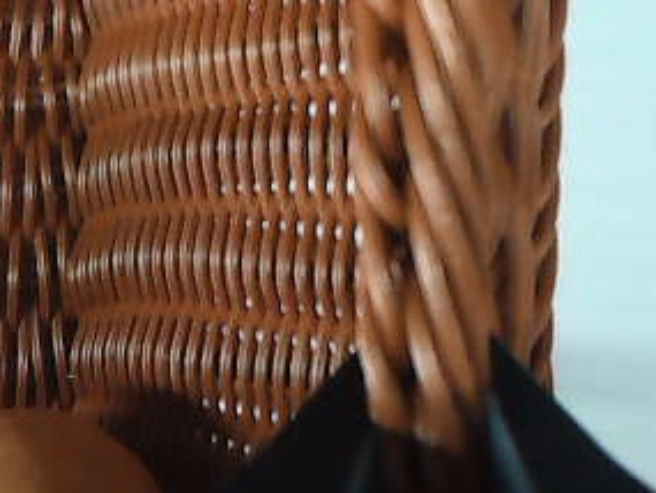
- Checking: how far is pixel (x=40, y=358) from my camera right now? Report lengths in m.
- about 0.267 metres
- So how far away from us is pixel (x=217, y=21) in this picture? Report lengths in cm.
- about 22.7 centimetres
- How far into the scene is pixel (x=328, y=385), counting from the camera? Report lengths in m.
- about 0.116 metres
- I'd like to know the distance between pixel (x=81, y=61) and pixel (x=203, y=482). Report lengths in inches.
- about 4.3 inches
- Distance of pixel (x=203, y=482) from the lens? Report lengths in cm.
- about 22.8 centimetres
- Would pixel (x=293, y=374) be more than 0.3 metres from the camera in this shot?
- no
